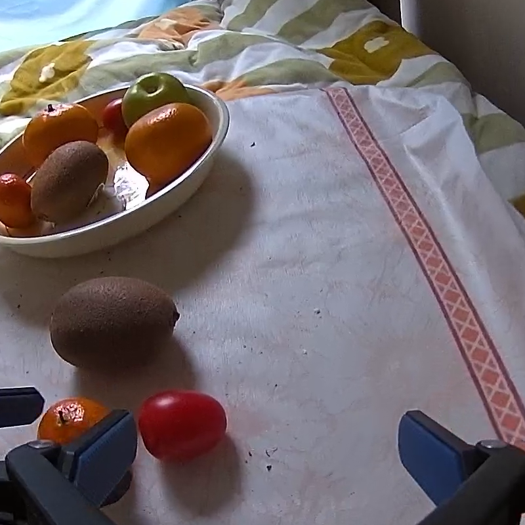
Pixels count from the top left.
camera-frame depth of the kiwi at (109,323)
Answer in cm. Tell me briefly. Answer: Approximately 21.6 cm.
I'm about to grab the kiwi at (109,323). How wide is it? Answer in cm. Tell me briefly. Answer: Best guess: 4.4 cm.
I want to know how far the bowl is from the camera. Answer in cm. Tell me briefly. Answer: About 26.4 cm.
